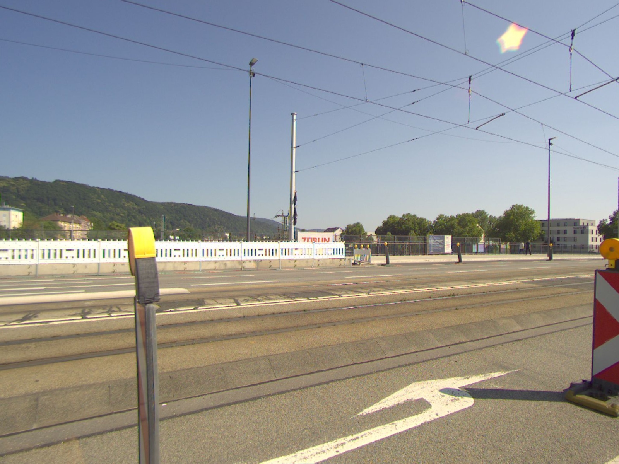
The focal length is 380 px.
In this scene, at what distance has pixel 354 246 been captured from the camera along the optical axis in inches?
1042

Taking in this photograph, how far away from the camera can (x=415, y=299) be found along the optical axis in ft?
25.2

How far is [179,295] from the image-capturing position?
812 cm

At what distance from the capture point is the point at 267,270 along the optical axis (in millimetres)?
17378

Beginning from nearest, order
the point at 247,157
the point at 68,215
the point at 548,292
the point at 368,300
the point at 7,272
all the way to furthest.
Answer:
1. the point at 368,300
2. the point at 548,292
3. the point at 7,272
4. the point at 68,215
5. the point at 247,157

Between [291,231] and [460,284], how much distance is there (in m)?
16.2

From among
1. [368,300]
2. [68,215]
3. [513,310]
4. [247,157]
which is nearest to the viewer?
[513,310]

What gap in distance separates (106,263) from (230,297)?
452 inches

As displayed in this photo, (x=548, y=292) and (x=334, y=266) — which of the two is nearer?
(x=548, y=292)

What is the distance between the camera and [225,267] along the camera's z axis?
63.1 feet

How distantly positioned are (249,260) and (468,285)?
40.6ft

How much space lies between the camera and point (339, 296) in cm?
793

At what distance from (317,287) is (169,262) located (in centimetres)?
1078

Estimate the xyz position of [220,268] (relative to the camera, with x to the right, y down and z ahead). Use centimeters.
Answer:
(-430, 172, 1849)

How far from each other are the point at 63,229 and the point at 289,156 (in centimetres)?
1440

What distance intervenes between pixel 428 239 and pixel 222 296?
3331cm

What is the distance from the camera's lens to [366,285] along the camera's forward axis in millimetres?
9980

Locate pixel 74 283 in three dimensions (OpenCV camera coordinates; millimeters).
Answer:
(-7355, 1543, 11951)

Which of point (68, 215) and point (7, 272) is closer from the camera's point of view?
point (7, 272)

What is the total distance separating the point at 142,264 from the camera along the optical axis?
57.0ft

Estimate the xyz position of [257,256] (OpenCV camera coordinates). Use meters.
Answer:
(-2.81, 1.26, 20.44)

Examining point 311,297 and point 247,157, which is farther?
point 247,157

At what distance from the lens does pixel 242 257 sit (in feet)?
65.1
